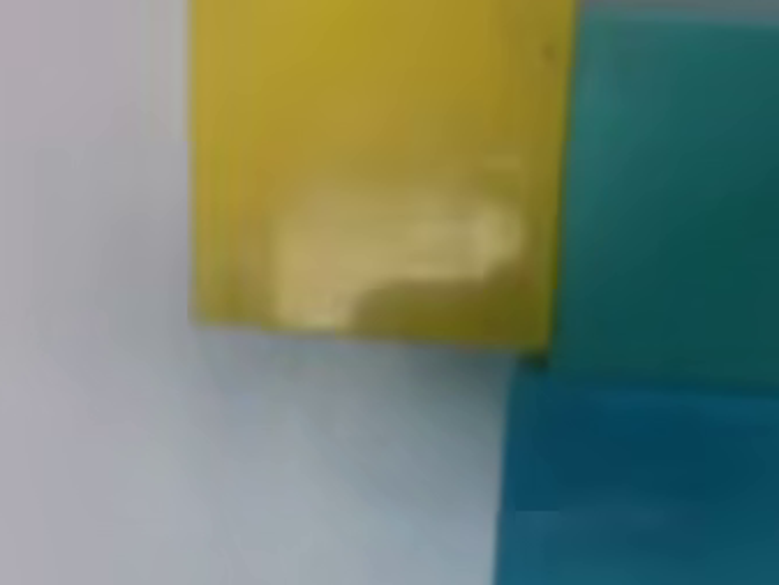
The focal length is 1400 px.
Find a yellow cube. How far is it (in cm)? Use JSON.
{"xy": [380, 146], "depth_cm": 14.7}
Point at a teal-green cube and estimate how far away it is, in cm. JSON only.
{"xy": [750, 204], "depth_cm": 14.8}
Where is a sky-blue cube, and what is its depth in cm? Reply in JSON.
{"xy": [669, 542], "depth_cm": 15.9}
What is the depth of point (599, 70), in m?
0.14
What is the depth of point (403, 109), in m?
0.15
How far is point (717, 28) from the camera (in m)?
0.14
